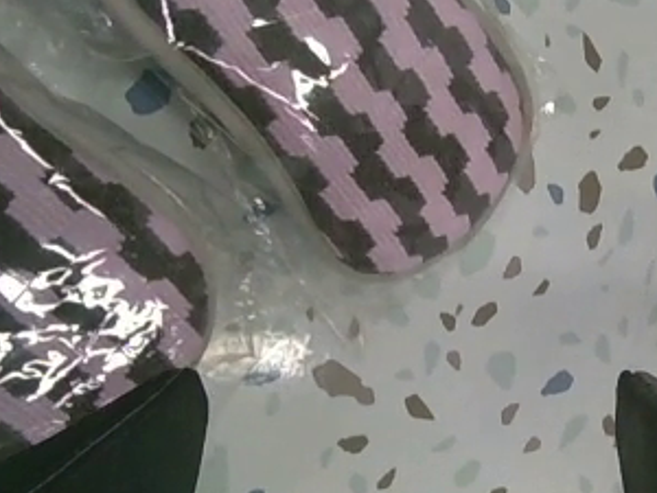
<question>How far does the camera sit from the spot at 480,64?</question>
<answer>25.7 cm, roughly.</answer>
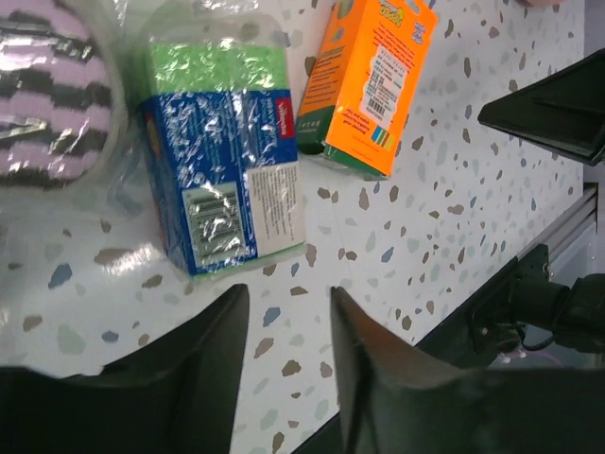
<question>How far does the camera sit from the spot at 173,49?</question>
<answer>16.6 cm, roughly.</answer>
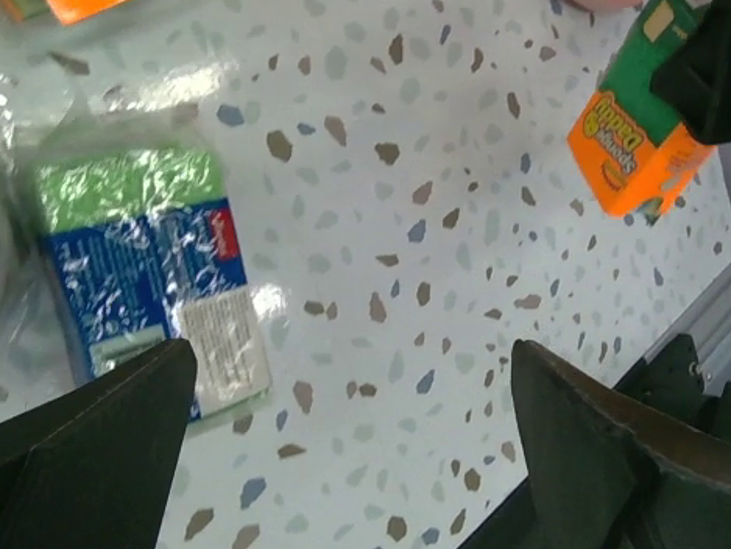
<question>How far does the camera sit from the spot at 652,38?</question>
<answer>32.7 cm, roughly.</answer>
